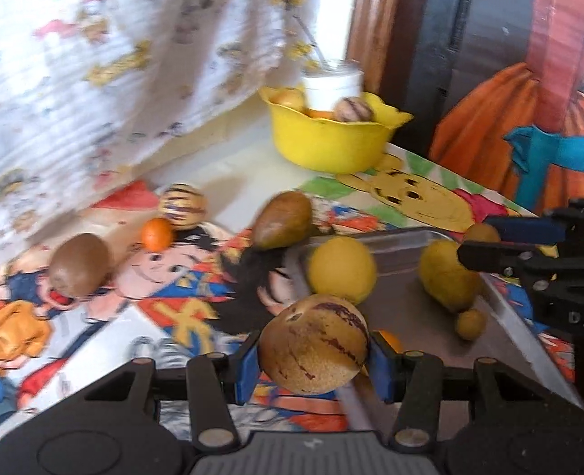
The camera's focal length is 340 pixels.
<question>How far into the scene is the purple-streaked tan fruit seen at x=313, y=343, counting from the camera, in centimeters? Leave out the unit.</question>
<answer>12.7</answer>
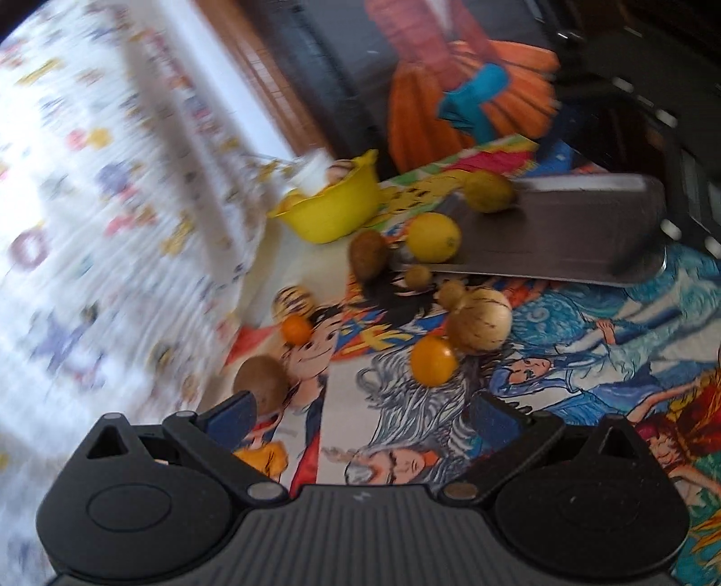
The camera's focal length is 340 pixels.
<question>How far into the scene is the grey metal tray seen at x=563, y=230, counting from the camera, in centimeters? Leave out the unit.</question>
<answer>28.4</answer>
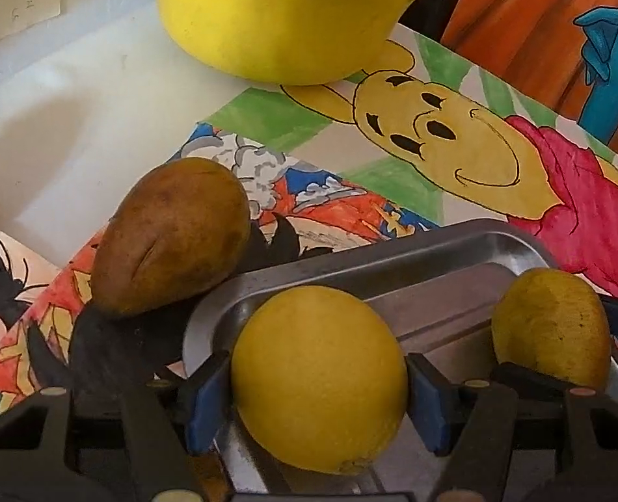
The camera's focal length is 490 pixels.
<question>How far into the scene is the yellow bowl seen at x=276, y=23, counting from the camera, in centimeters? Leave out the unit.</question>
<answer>25.4</answer>
